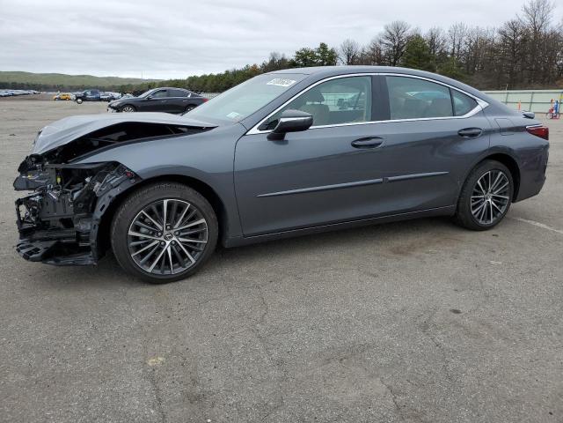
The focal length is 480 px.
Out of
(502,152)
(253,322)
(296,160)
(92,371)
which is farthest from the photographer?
(502,152)

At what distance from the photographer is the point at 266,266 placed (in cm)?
402

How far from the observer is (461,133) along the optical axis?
4.60 metres

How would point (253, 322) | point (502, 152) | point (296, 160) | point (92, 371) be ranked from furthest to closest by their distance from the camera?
point (502, 152) > point (296, 160) > point (253, 322) > point (92, 371)

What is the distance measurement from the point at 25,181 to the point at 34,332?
120cm

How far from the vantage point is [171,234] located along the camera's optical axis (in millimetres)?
3582

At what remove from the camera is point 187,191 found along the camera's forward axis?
358 centimetres

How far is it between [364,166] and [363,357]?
187 cm

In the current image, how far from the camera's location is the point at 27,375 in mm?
2516

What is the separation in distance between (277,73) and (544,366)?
11.1 feet

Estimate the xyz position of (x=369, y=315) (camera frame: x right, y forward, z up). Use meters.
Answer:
(0.59, 3.21, -0.69)

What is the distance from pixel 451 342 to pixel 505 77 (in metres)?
69.5

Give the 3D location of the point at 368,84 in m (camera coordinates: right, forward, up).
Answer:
(0.77, 4.31, 1.13)

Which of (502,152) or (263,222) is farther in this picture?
(502,152)

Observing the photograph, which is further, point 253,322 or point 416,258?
point 416,258

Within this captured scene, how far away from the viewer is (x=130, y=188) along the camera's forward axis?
3.44m

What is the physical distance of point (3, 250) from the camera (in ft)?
14.1

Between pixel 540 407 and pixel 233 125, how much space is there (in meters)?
2.73

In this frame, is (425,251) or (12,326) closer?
(12,326)

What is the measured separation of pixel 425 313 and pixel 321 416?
128 cm

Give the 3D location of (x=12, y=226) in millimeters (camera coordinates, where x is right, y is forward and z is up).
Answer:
(-2773, 4984, -150)

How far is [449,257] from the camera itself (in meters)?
4.24

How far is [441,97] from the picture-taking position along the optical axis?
467cm
